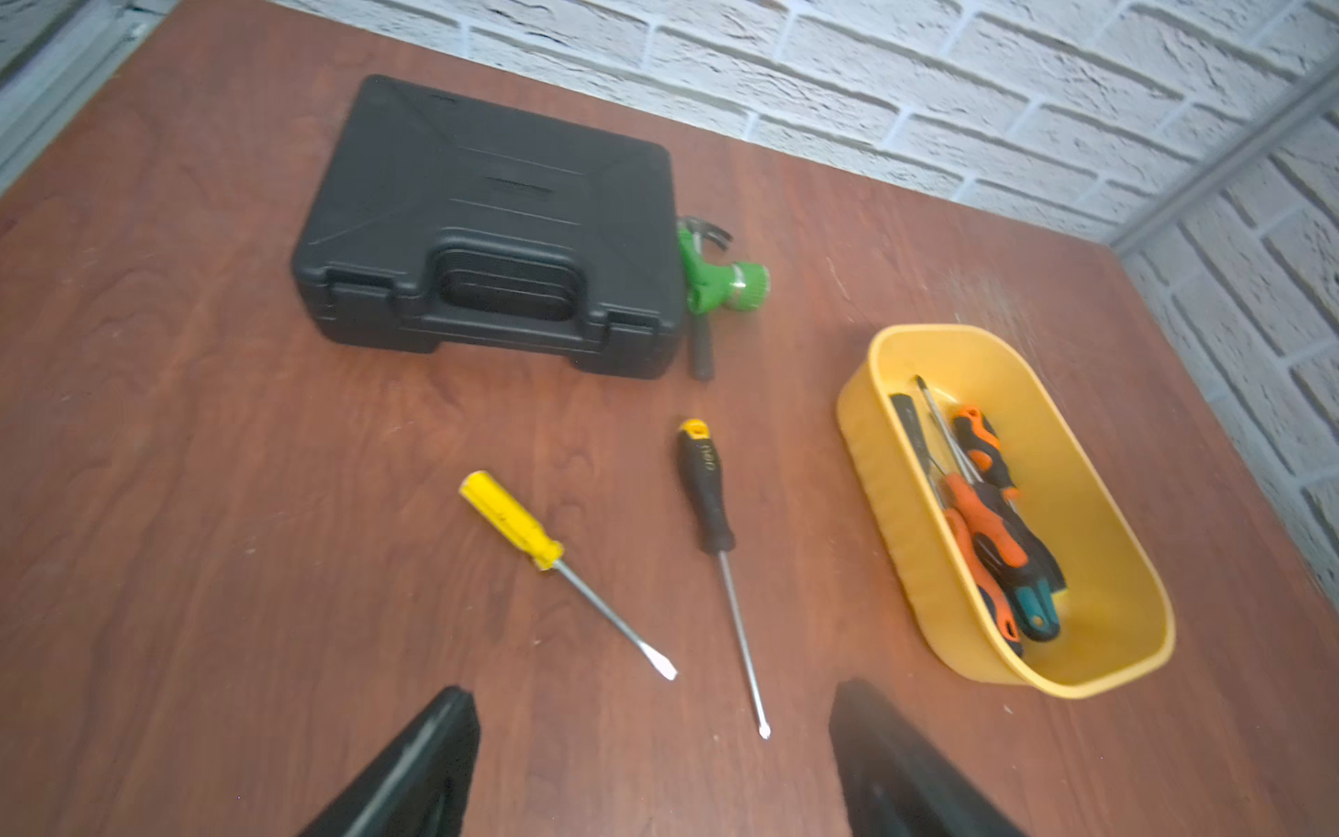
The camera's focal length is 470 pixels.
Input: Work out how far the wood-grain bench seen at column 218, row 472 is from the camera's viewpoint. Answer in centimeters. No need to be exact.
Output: Roughly 26 centimeters.
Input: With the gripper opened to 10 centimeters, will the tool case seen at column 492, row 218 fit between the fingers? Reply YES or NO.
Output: NO
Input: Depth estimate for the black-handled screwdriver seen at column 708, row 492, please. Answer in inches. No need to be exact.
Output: Roughly 12 inches from the viewpoint.
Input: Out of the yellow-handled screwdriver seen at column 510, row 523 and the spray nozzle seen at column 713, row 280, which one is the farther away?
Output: I'd go with the spray nozzle.
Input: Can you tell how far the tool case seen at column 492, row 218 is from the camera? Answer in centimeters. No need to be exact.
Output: Roughly 31 centimeters.
